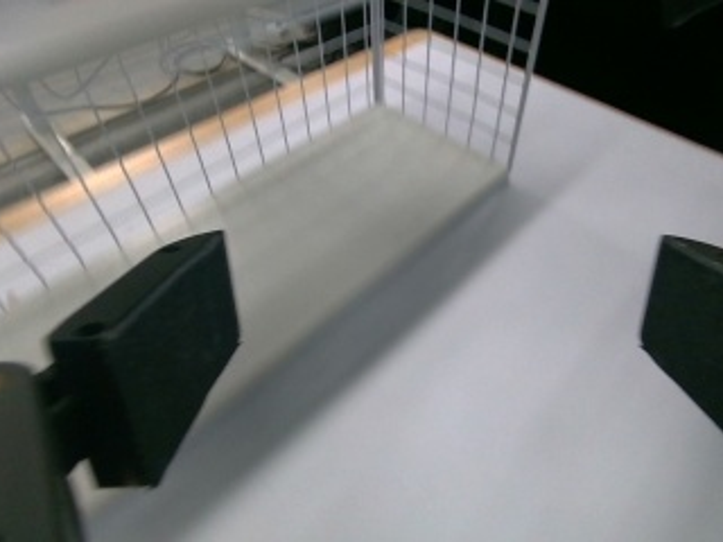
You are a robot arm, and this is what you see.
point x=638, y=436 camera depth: 0.262 m
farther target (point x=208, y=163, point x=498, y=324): point x=208, y=163
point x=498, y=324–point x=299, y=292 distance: 0.131 m
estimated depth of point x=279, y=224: 0.367 m
